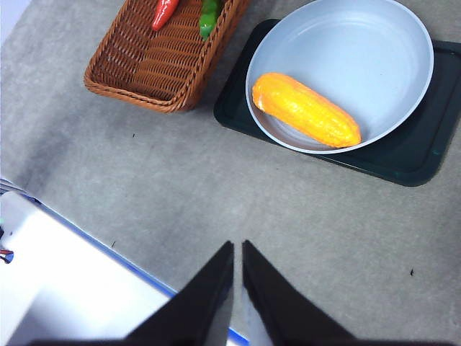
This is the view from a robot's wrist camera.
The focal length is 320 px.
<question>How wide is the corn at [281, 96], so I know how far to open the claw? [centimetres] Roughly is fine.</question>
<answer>Roughly 4 cm.</answer>
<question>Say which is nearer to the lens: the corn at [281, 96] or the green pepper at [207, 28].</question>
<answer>The corn, it seems.</answer>
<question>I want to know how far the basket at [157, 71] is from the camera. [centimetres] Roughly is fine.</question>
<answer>It's roughly 48 cm from the lens.</answer>
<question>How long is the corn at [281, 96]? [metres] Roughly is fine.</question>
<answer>It's about 0.13 m long.</answer>
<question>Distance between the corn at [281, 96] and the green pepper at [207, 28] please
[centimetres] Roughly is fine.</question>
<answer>Roughly 17 cm in a straight line.</answer>
